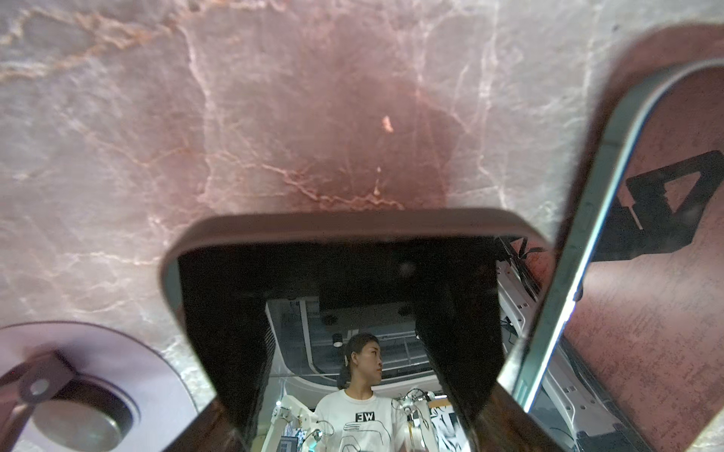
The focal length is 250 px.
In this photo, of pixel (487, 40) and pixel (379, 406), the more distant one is pixel (379, 406).
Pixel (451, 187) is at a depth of 71 millimetres.
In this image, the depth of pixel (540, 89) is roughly 62 millimetres.
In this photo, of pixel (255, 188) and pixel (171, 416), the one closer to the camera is pixel (255, 188).
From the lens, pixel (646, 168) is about 61 millimetres away.
